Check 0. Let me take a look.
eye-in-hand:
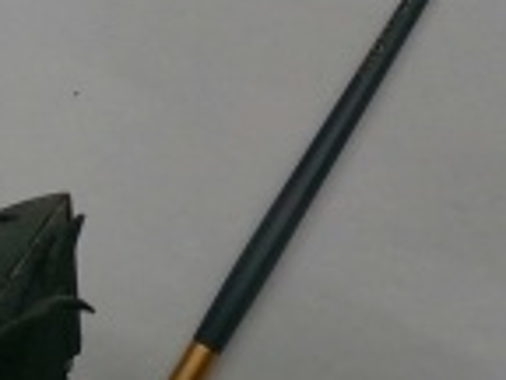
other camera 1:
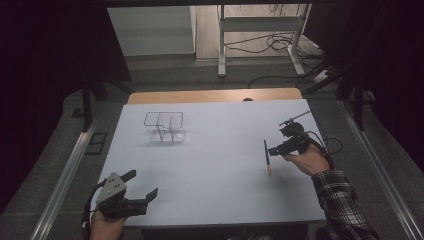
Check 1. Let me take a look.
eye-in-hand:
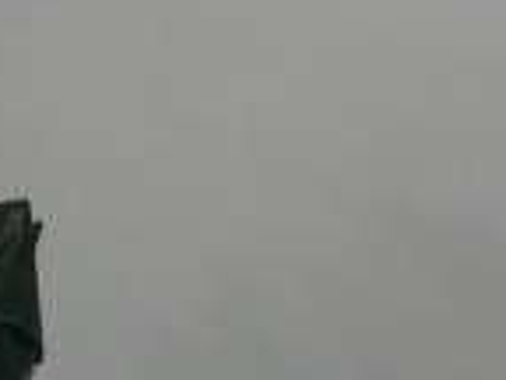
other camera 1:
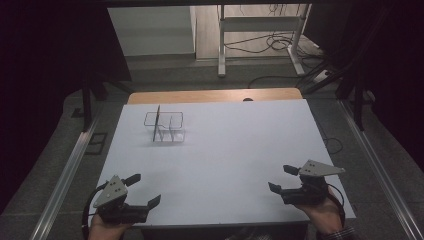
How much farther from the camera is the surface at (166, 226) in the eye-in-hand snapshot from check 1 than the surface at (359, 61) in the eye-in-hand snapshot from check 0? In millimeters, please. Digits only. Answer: 74
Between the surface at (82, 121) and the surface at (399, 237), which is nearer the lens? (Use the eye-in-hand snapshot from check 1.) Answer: surface at (399, 237)
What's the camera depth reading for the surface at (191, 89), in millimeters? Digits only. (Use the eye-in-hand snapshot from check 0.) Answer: 187
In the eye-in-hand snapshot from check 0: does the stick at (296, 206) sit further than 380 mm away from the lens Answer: no
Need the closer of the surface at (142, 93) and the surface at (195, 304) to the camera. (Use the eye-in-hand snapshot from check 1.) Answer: surface at (195, 304)
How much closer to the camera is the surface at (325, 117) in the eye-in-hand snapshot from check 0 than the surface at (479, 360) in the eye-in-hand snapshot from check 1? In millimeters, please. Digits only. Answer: 32
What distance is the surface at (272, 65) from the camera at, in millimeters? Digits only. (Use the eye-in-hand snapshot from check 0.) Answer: 186
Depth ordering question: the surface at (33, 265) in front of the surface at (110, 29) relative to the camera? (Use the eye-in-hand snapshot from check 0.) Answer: yes
